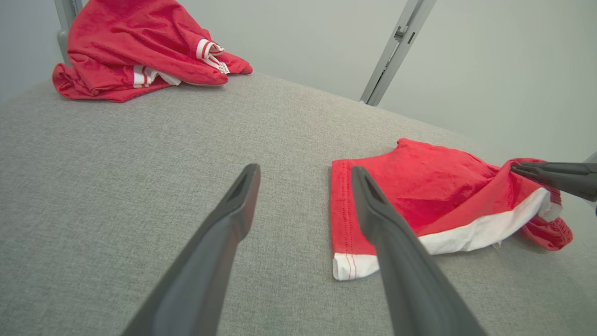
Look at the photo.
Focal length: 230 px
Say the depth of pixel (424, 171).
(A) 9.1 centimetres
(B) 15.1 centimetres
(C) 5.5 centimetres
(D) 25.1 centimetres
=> (D)
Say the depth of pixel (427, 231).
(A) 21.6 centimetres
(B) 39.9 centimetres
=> (A)
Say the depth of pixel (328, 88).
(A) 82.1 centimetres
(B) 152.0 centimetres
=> (A)
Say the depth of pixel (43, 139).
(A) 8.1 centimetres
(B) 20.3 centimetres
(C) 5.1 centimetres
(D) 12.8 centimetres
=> (B)
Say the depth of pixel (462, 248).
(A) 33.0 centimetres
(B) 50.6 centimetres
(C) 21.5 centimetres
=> (C)
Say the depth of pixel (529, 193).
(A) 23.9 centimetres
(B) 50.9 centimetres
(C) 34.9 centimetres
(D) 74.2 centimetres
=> (A)
